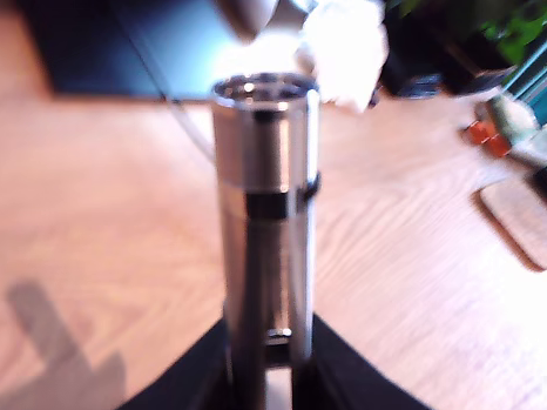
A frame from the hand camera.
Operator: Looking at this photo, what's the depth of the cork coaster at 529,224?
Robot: 56.5 cm
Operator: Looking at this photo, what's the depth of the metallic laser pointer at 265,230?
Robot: 8.2 cm
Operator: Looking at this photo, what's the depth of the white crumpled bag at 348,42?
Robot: 54.0 cm
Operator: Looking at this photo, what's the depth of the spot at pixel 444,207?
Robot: 51.4 cm
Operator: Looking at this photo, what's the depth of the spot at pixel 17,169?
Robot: 31.3 cm
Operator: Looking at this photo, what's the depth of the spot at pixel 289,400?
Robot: 10.4 cm
